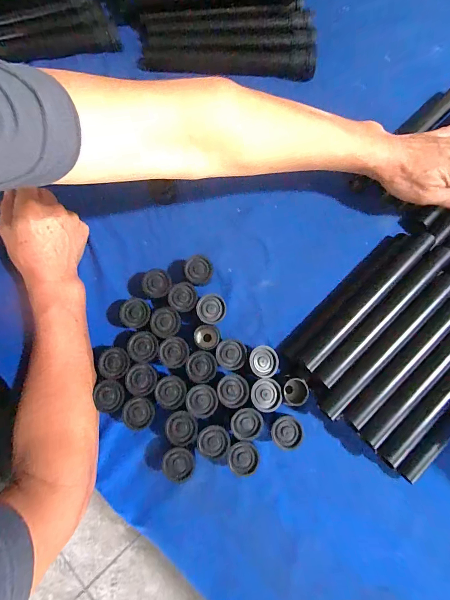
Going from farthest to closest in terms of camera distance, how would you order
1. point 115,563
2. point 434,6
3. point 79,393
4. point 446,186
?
point 115,563, point 434,6, point 446,186, point 79,393

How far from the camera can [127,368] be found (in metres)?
0.346

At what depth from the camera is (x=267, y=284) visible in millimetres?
402

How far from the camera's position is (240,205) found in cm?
41.4

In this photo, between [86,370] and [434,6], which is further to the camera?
[434,6]

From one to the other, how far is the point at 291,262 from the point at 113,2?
0.475m

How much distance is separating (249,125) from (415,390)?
32.6cm

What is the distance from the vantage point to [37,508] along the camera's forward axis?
263 mm

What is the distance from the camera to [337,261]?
15.74 inches

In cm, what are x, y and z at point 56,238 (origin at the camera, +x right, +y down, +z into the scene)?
(-19.4, -7.2, 34.4)

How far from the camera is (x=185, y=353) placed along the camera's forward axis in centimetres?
35.0

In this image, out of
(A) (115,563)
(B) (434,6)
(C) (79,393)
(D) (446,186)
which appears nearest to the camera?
(C) (79,393)

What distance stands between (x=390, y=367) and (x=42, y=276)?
0.405 m

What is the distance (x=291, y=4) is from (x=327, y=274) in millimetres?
402

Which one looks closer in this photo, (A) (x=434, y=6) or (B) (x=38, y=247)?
(B) (x=38, y=247)

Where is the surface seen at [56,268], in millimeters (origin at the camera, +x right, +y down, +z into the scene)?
(-197, -38, 349)

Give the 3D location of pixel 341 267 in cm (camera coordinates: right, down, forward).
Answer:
(15.3, -4.4, 39.7)

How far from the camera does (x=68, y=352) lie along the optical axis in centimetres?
33.1

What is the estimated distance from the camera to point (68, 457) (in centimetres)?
29.4

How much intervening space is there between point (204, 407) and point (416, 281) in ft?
0.946

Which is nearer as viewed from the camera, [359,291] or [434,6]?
[359,291]

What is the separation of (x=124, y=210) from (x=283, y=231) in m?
0.220

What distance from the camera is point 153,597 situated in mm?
932
